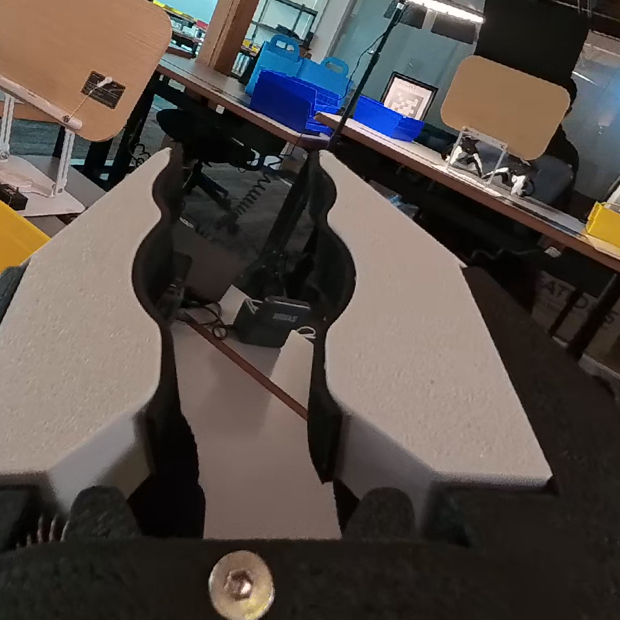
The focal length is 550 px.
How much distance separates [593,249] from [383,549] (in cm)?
181.5

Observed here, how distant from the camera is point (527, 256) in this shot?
1787 mm

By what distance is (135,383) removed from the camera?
0.07 metres

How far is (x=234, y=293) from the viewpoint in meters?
0.92

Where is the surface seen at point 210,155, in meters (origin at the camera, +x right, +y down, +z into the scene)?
(-0.547, -0.852, 2.852)

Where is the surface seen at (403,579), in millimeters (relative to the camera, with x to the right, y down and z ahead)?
(8, 24, 58)

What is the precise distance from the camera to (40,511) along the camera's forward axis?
2.57 inches

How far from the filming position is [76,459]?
0.07 meters

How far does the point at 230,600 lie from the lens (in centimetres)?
5.8

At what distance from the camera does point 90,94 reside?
0.79 meters

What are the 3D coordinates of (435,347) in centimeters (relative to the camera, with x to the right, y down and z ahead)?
(1.7, 0.4, 8.4)

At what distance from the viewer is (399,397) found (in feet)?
0.25

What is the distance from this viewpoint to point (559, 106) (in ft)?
5.30
